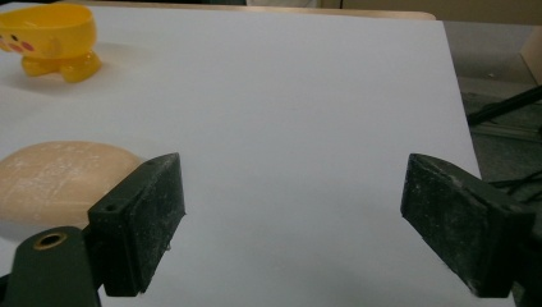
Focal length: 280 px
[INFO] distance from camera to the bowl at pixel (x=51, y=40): 251 mm
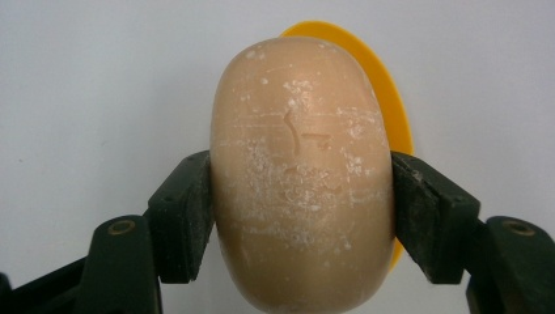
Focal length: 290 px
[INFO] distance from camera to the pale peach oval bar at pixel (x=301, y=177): 72 mm
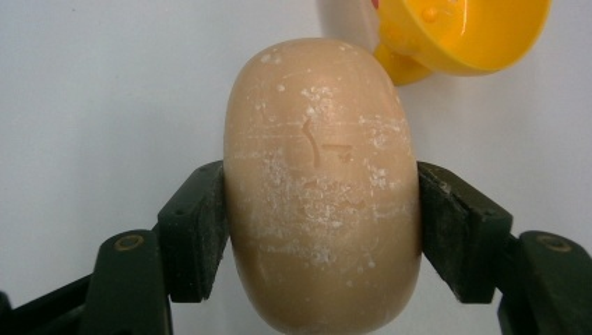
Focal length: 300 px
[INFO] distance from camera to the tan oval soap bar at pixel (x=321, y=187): 73 mm
